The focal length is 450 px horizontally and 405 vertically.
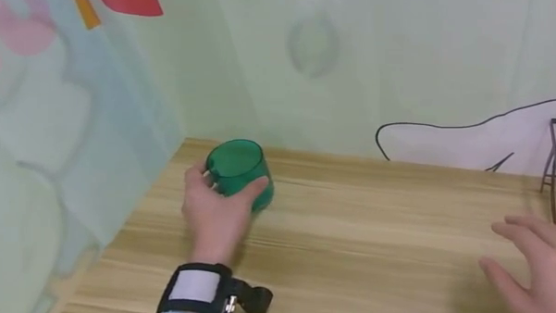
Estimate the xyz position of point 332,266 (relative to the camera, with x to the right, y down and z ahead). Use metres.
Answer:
(0.070, 0.157, 0.591)

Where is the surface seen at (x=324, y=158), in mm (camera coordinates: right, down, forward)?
(72, 4, 714)

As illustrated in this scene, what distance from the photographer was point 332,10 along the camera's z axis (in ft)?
1.654

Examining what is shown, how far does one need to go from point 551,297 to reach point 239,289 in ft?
1.029

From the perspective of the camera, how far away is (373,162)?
69.1cm

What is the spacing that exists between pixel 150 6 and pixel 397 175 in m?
0.414

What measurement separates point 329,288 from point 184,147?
0.366 metres

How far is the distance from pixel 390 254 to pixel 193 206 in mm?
253

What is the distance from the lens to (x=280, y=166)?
71.7 centimetres

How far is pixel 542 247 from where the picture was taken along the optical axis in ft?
1.148

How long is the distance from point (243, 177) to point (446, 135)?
287 millimetres

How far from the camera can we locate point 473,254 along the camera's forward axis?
1.849ft

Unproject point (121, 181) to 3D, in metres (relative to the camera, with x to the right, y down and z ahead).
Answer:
(-0.201, 0.035, 0.677)

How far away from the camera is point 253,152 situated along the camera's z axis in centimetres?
62.7

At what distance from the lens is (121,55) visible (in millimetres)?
623

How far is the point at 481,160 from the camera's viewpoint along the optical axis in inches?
24.80

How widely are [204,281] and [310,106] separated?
0.291 meters

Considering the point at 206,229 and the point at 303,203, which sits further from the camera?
the point at 303,203

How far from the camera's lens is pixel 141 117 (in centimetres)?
68.7
